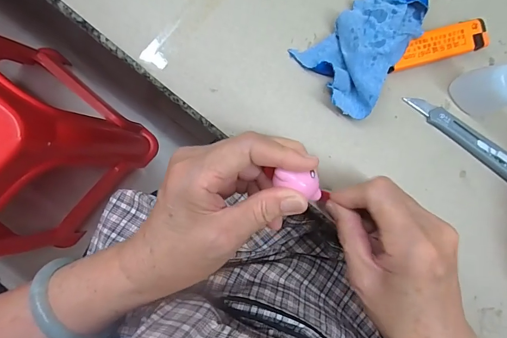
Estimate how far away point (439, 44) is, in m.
0.248
